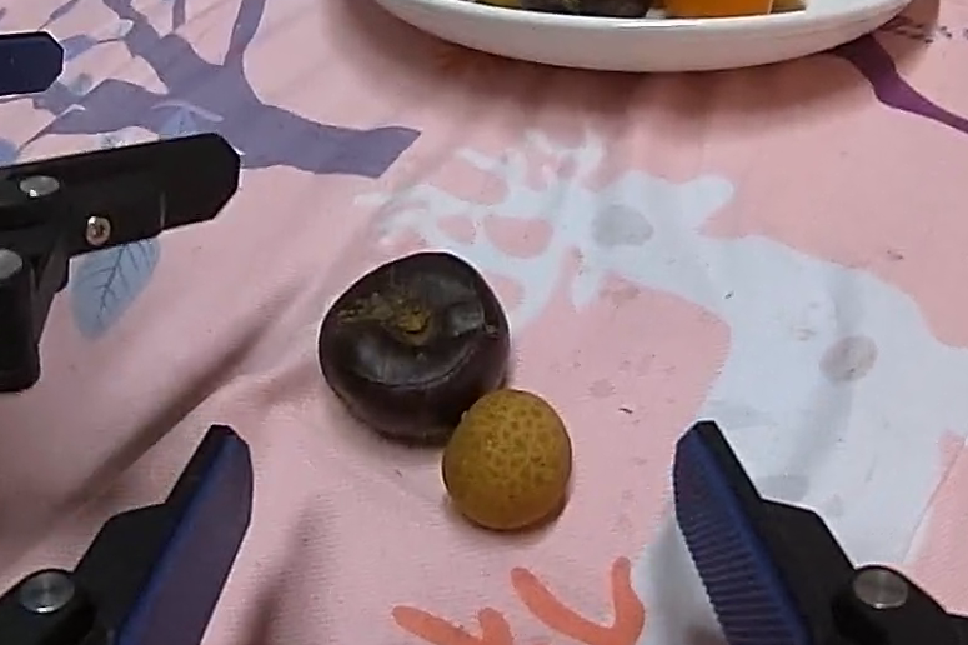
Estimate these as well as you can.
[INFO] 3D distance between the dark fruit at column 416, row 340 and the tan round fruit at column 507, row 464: 34 mm
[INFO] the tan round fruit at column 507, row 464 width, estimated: 23 mm
